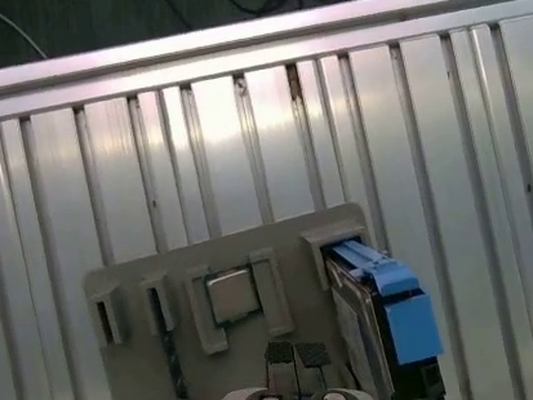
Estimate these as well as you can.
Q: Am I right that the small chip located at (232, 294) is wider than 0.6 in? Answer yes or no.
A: Yes
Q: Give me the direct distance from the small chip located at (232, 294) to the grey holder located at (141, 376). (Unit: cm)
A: 8.8 cm
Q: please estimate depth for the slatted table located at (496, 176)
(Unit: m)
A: 0.386 m
